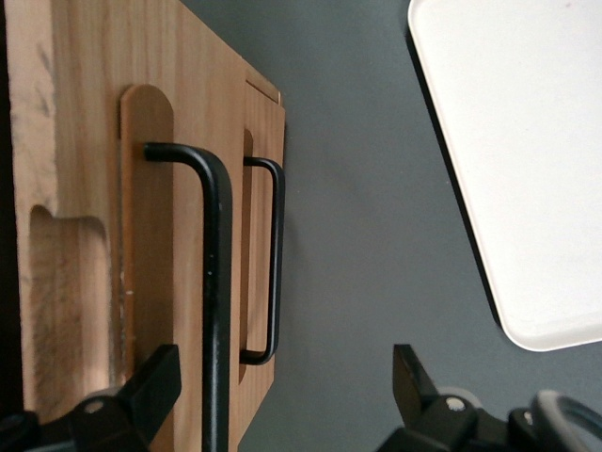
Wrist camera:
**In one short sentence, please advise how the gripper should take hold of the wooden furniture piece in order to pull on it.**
Close the fingers firmly around one of the black bar handles and pull steadily.

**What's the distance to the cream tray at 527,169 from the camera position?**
35.5 cm

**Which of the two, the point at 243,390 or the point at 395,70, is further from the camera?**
the point at 395,70

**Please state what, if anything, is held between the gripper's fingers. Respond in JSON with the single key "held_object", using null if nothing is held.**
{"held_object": null}

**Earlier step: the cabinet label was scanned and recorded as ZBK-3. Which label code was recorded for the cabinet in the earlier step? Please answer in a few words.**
The code was ZBK-3.

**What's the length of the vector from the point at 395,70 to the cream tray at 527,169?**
16.5 cm

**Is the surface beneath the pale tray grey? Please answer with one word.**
Yes

